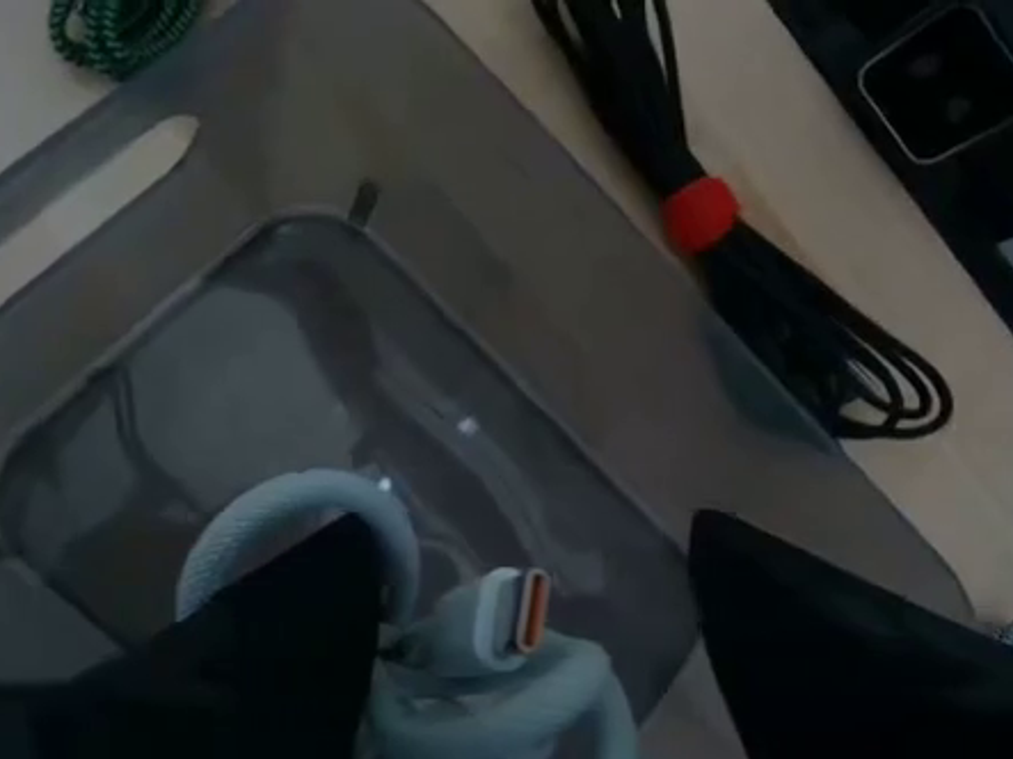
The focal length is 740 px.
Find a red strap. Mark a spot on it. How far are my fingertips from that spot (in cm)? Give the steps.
Where the fingertips would meet: at (554, 548), depth ~ 11.0 cm
Red strap: at (700, 206), depth ~ 22.6 cm
Ahead = object depth - fingertip depth = 22.6 - 11.0 = 11.6 cm
Right of the fingertips ~ 5.6 cm
Down from the fingertips ~ -8.4 cm
Total distance = sqrt(ahead**2 + right**2 + down**2) = sqrt(11.6**2 + 5.6**2 + (-8.4)**2) = 15.4 cm
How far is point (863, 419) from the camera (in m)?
0.248
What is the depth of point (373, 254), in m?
0.214
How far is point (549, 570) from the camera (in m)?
0.217
